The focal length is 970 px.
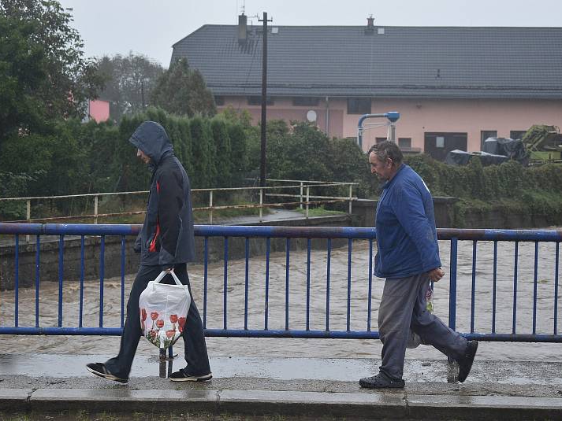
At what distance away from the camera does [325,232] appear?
22.0 ft

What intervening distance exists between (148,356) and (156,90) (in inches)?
1520

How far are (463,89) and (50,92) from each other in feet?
110

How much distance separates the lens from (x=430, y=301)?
625 cm

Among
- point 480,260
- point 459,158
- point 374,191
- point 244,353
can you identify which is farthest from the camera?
point 459,158

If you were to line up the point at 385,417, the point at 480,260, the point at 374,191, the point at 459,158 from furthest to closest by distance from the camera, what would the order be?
1. the point at 459,158
2. the point at 374,191
3. the point at 480,260
4. the point at 385,417

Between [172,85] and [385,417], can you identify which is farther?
[172,85]

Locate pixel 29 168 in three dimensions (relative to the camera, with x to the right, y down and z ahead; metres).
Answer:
(-4.89, -0.83, 18.79)

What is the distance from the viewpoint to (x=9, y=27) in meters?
19.5

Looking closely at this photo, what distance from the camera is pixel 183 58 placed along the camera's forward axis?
45572 millimetres

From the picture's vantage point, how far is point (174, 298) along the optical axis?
5.85 meters

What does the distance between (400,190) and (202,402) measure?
5.68 ft

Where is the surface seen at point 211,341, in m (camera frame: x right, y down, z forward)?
(-0.74, 1.39, 10.31)

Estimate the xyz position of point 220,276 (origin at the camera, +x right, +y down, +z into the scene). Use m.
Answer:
(-1.12, 1.22, 17.78)

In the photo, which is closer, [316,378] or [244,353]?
[316,378]

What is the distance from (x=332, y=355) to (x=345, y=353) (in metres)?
0.16

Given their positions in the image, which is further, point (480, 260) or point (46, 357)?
point (480, 260)

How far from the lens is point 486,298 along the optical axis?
14556 millimetres

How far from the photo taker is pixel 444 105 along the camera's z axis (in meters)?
55.9

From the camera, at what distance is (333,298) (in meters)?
14.6

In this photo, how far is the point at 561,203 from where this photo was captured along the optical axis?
33636mm

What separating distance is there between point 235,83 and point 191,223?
51659 millimetres

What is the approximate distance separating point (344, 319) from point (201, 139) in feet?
48.0
